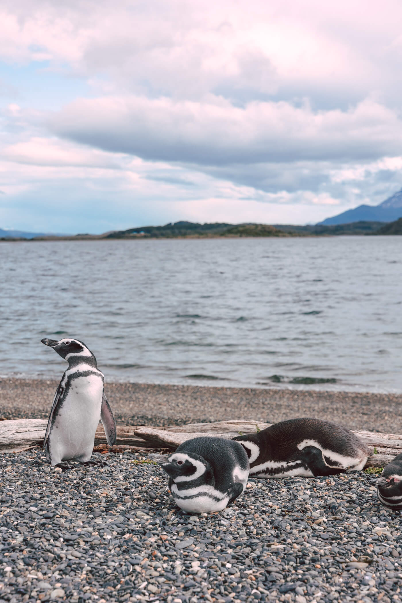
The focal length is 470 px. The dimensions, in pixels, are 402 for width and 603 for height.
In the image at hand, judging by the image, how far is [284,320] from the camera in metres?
29.1

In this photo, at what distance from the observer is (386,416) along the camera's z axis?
501 inches

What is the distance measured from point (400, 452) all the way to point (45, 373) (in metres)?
15.0

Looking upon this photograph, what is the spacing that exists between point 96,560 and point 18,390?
40.8ft

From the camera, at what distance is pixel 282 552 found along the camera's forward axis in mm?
3961

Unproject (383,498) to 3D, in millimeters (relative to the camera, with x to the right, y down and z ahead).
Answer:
(1810, 1946, 4691)

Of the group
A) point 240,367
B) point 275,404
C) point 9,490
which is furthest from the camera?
point 240,367

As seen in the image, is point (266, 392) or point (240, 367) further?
point (240, 367)

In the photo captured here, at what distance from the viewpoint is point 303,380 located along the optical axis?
1698cm

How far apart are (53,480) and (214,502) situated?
207 centimetres

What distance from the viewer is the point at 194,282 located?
5391 centimetres

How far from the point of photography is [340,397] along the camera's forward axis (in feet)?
48.4

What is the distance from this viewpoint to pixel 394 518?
4598 millimetres

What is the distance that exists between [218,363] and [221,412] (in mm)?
6799

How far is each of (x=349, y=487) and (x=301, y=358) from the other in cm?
1505

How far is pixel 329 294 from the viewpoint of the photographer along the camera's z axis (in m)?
40.7

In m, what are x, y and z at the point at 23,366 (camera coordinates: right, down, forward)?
(-7.30, 2.67, 19.48)

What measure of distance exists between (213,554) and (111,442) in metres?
2.88

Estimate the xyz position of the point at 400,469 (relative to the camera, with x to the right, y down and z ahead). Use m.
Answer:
(1.99, 1.67, 4.72)

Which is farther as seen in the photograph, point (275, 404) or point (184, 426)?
point (275, 404)

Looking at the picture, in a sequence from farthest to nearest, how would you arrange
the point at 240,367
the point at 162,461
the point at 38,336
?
the point at 38,336 → the point at 240,367 → the point at 162,461

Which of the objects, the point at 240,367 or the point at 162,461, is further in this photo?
the point at 240,367

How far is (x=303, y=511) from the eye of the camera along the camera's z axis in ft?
15.5
